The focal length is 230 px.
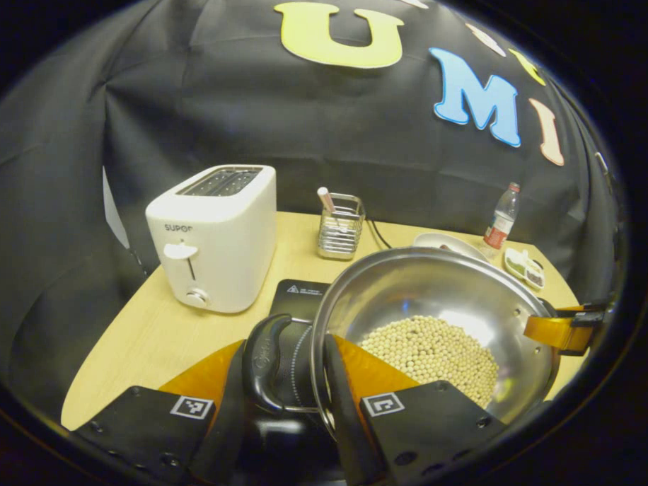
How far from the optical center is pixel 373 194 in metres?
0.57

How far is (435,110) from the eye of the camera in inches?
17.07

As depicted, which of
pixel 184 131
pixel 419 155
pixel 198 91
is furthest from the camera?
pixel 419 155

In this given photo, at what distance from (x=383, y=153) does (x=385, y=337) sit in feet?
1.53

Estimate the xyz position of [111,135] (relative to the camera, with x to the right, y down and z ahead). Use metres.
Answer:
(-0.587, -0.366, 0.354)

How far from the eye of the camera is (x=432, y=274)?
265mm

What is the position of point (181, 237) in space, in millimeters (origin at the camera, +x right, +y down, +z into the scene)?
(-143, -7, 196)

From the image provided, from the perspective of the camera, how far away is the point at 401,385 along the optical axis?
0.08 metres

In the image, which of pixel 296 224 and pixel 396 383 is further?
pixel 296 224

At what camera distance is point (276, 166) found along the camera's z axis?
510mm

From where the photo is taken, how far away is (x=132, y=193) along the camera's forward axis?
0.49 meters

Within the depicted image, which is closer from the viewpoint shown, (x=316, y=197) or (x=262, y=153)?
(x=262, y=153)

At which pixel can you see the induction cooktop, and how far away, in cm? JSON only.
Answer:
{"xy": [301, 296], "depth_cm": 26.6}

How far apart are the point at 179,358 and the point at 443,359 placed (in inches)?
12.45

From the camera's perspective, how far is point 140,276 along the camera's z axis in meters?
0.63

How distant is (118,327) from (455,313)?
48.2 cm

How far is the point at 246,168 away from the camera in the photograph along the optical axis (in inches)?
13.50

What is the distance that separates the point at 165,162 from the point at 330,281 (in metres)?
0.53
